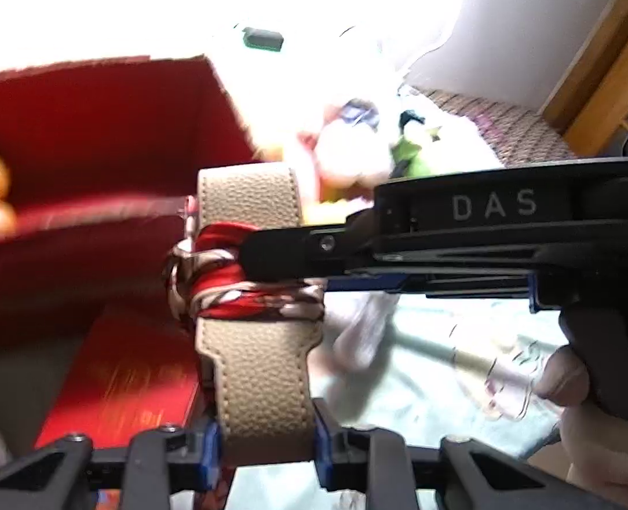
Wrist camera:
<question>Tell me the distance between the camera and pixel (420,127). In mm, please.</question>
<answer>405 mm</answer>
<question>Give me the direct distance from pixel (380,401) to pixel (196,75). In mm, please.</question>
<answer>309 mm</answer>
<question>Judging from the image, how far is pixel (134,146) from pixel (195,76)? In mm, please.</question>
<answer>88 mm</answer>
<question>How far away does pixel (196,75) sit from the point where this was shot? In mm, please.</question>
<answer>339 mm</answer>
<question>Not the pixel distance, the real one: how far is pixel (251,329) from pixel (248,344)? In mm, please.</question>
<answer>4 mm</answer>
<question>What is the distance between the camera and pixel (195,76)? In mm, please.</question>
<answer>340 mm</answer>
<question>how far away is pixel (134,146) from the camera in this shot
In mm, please.</question>
<answer>368 mm</answer>
